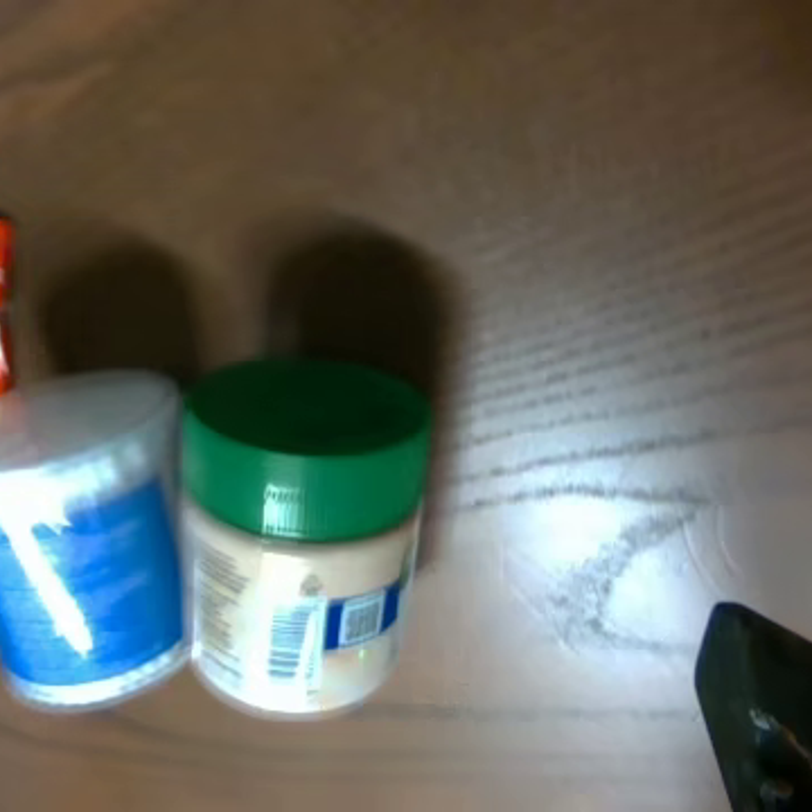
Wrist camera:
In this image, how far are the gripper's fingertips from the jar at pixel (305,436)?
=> 8.6 cm
